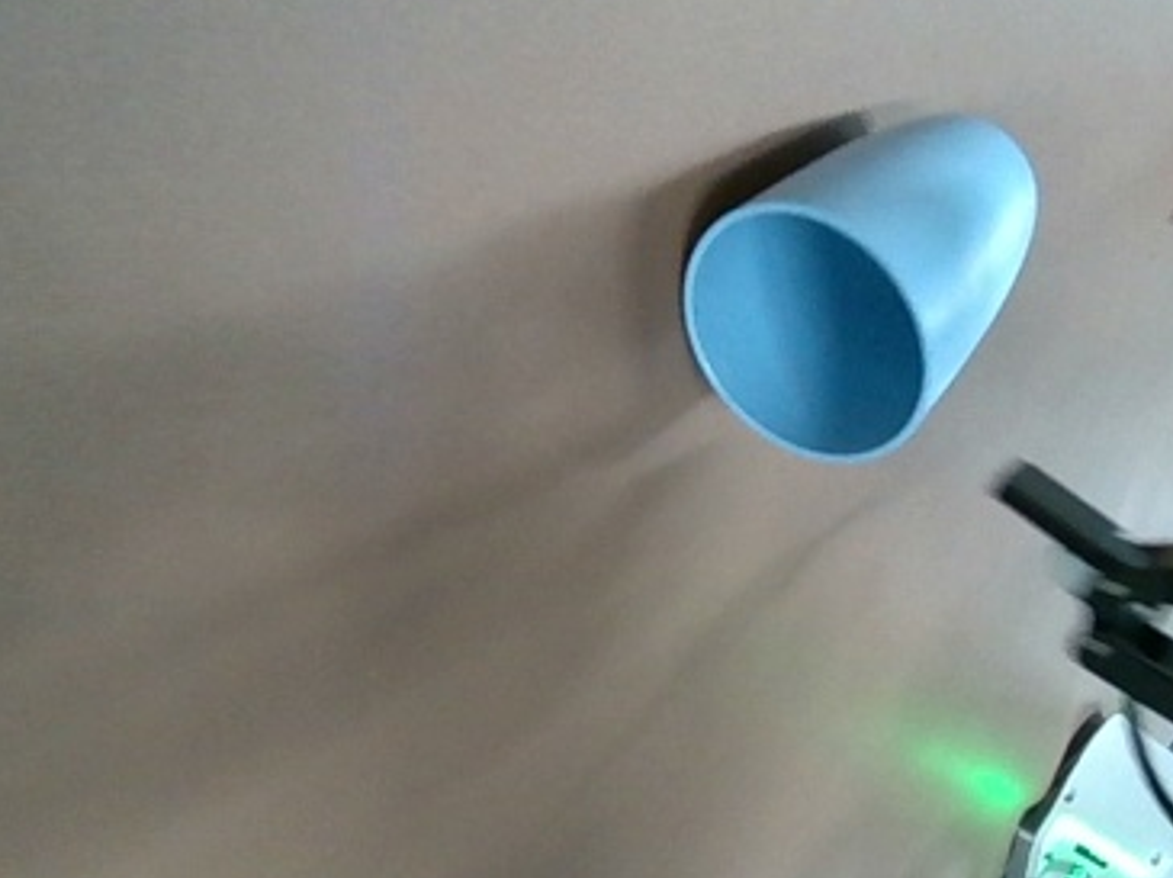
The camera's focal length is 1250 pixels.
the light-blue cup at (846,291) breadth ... 3 in
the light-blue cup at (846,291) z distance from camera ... 15 in
